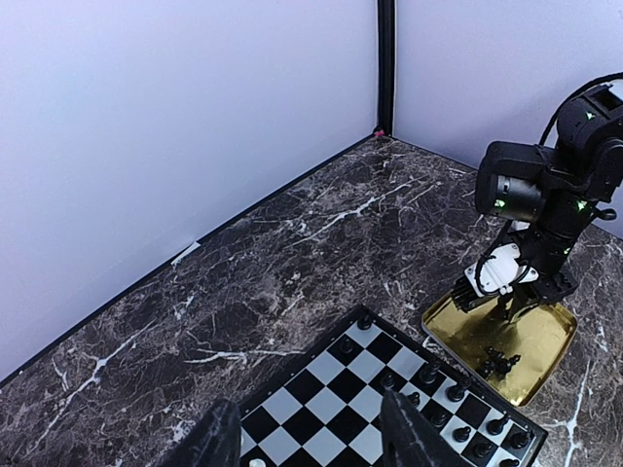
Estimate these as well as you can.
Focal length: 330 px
From the camera's viewpoint, the closer of the spot at 168,262 and the spot at 102,264 is the spot at 102,264.
The spot at 392,119 lies at a distance from the spot at 102,264 of about 0.75 m.
Comparing the spot at 280,443 and the spot at 392,119, the smaller distance from the camera belongs to the spot at 280,443.
Relative to the camera, the spot at 373,413 sits at a depth of 0.30 m.
From where the picture was taken, the spot at 319,438 is about 0.29 m away.
The camera sees the spot at 336,96 at a depth of 0.67 m.
